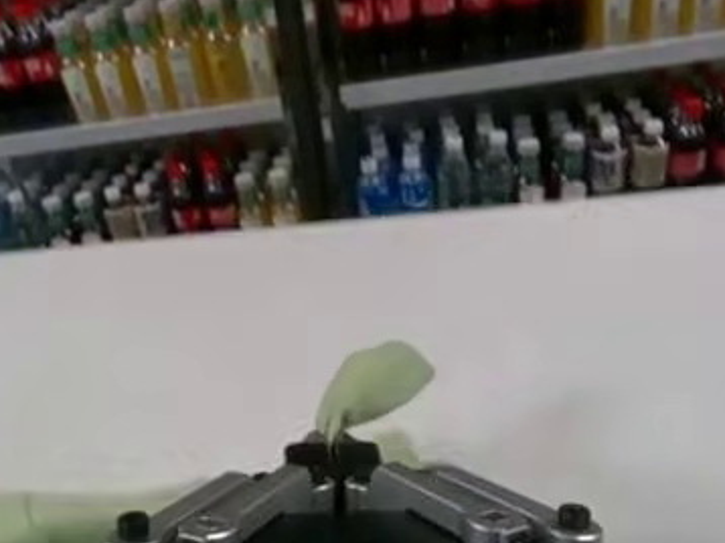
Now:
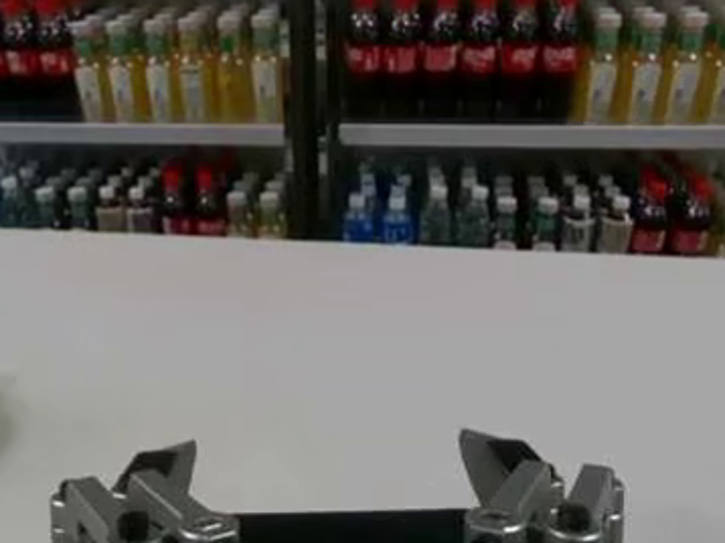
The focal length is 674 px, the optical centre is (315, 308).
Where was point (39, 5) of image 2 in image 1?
[17, 10]
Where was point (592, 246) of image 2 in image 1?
[626, 178]
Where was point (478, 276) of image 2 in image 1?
[504, 238]
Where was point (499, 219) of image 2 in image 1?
[521, 163]
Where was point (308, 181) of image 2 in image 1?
[316, 151]
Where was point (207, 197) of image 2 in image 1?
[214, 183]
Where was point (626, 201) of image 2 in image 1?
[659, 124]
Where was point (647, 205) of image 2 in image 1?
[681, 125]
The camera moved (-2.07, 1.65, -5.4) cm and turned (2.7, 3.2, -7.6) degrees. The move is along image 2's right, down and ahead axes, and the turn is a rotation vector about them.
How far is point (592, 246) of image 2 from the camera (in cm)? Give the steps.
Match in image 1: (626, 178)
Lens distortion: small
Without the rotation = (626, 178) rotated by (-2.7, -3.2, 7.6) degrees = (592, 252)
Shift in y = 252 - 246 = 6 px, too small to triangulate
Estimated depth: about 133.8 cm
